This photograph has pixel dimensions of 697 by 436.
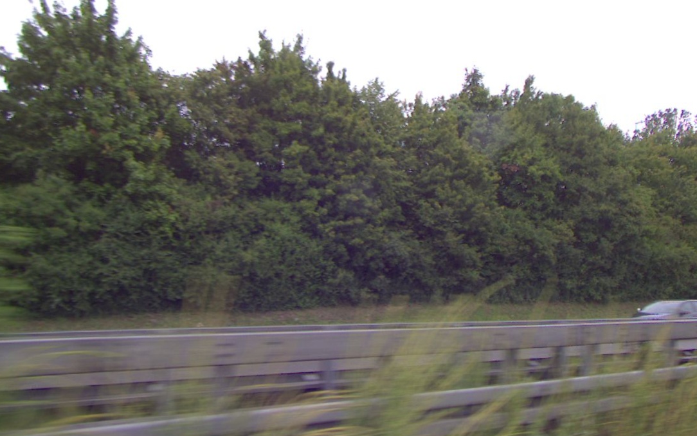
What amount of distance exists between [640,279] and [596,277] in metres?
5.46

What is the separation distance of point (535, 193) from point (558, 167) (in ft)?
8.24

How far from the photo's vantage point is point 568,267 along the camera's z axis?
4006 cm

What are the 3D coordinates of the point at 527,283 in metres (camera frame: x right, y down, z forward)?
(10.89, 3.87, 38.77)

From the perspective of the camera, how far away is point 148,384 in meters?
4.78

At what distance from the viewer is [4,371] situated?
299 cm

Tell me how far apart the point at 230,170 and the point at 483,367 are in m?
24.9

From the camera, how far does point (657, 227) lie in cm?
4709

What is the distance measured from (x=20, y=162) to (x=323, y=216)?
13.3 meters

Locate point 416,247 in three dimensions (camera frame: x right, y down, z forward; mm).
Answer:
(3554, 1521, 33099)

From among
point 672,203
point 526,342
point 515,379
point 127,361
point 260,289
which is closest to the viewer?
point 127,361

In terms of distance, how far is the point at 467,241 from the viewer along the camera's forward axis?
117ft

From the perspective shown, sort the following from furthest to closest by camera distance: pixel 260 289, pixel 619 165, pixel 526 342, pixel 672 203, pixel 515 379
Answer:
1. pixel 672 203
2. pixel 619 165
3. pixel 260 289
4. pixel 526 342
5. pixel 515 379

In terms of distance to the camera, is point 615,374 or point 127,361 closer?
point 127,361

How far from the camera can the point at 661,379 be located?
15.4ft

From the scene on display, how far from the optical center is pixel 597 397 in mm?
4798

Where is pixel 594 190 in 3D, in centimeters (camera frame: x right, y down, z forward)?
(1572, -161, 4142)

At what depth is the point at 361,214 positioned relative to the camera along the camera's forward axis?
31.2 m

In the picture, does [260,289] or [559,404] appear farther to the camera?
[260,289]

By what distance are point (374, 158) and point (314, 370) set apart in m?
26.2

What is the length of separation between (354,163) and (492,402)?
94.1ft

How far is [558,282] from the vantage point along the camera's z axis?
130 feet

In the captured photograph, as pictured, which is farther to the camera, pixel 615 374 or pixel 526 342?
pixel 526 342
